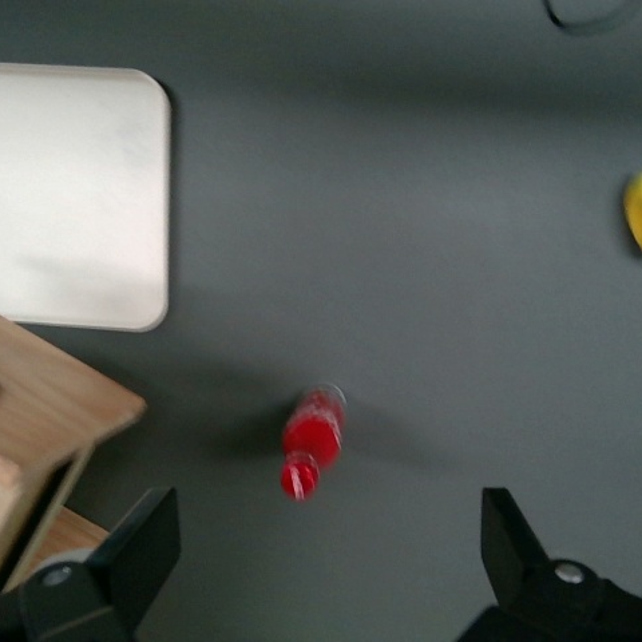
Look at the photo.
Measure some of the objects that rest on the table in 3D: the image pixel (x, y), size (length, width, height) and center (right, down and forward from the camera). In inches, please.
1. red bottle: [312, 440]; [1.9, 1.9, 7.3]; [-0.2, 3.9, 19.2] in

